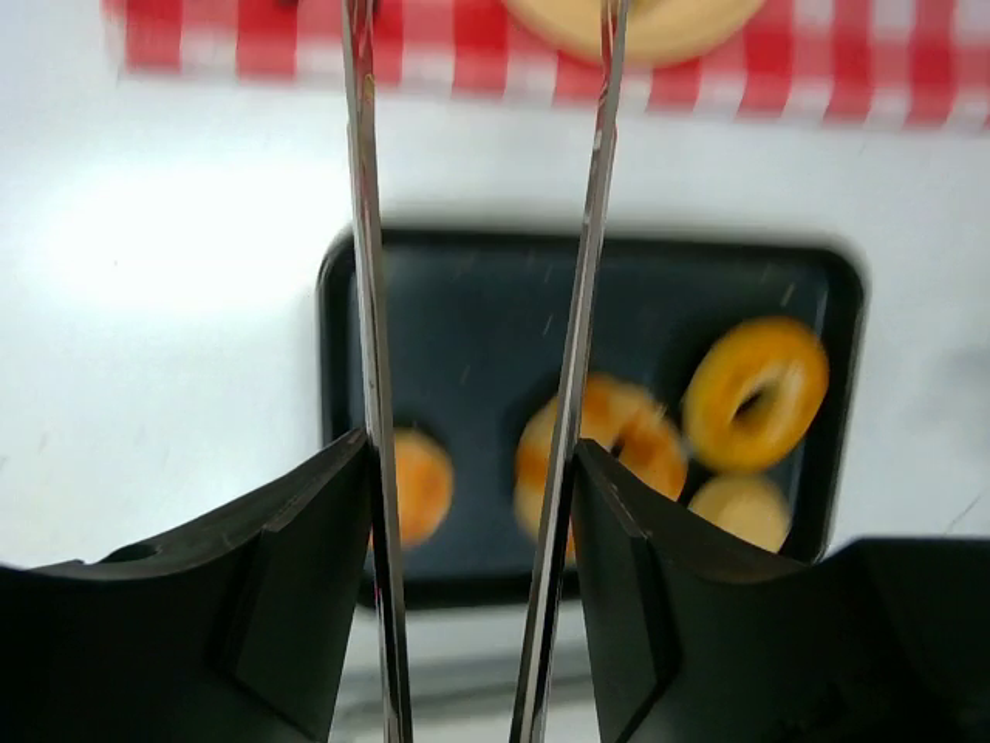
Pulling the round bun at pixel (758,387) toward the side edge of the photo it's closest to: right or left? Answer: right
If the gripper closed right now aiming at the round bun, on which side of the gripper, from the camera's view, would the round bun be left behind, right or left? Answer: right
